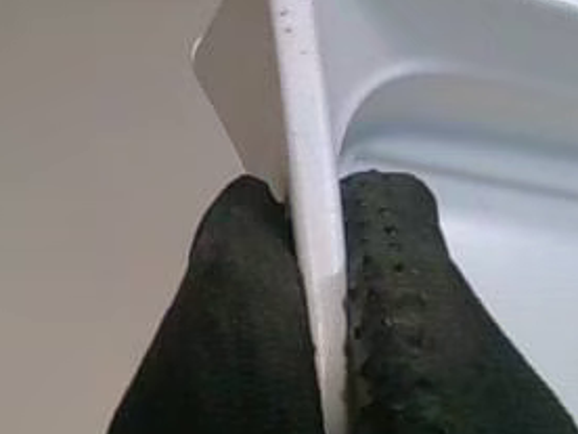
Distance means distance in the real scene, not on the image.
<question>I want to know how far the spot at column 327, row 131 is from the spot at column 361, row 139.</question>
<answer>3.6 centimetres.</answer>
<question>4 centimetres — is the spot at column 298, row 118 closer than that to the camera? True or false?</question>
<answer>False.</answer>
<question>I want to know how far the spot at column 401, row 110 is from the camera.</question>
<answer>12.3 centimetres.</answer>
